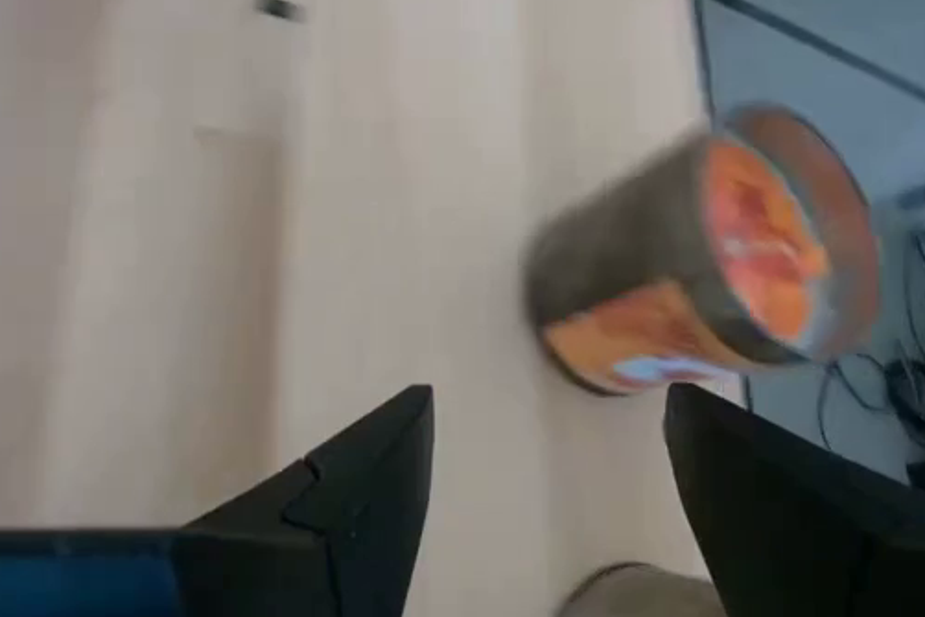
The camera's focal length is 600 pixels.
The lateral shift required before the jaws line up with the orange-filled jar is 0.042 m right.
The TCP, moving up or down in the tool frame to center on the orange-filled jar, needs to go 0.012 m up.
The axial distance from the jaws to the orange-filled jar is 0.047 m.
